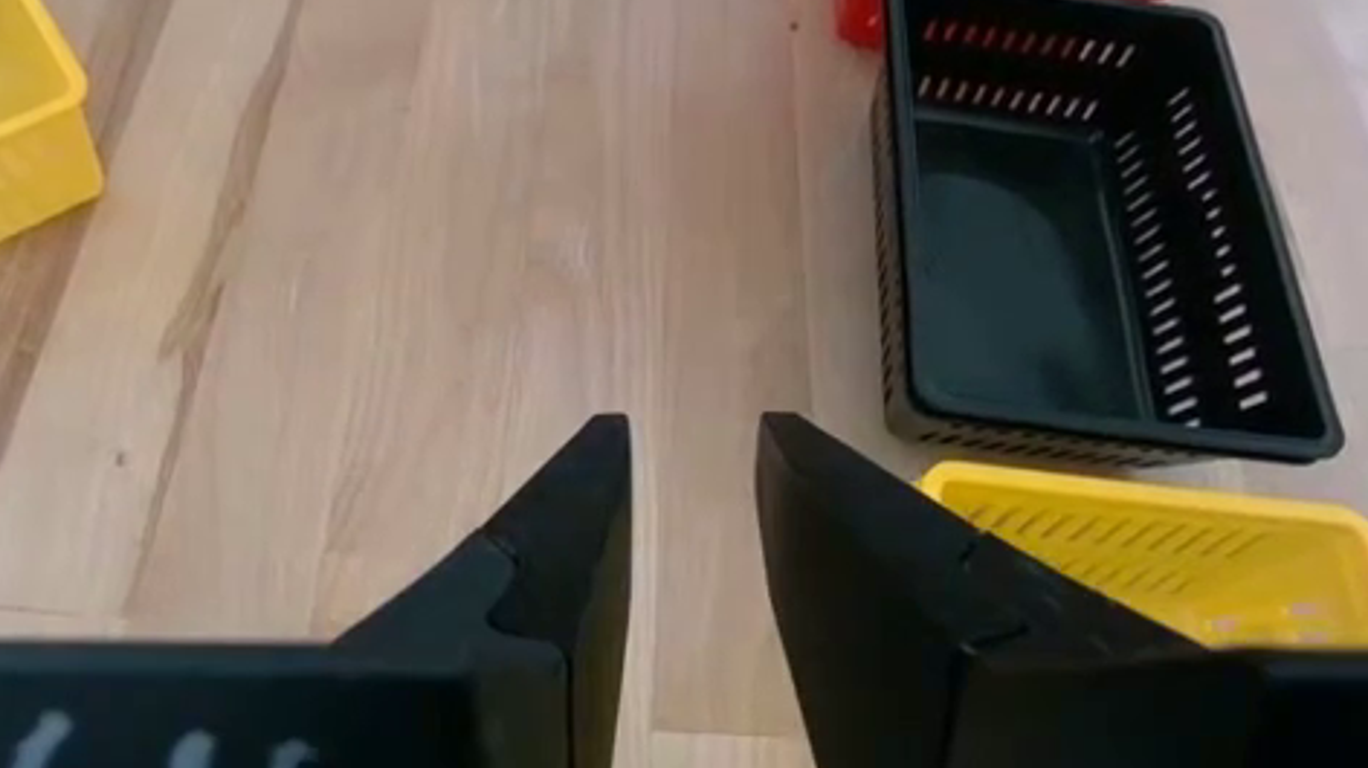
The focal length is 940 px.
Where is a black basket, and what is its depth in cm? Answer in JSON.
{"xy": [1097, 328], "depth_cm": 30.8}
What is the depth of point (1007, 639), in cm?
5.8
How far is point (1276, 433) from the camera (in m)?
0.248
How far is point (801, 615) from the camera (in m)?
0.088
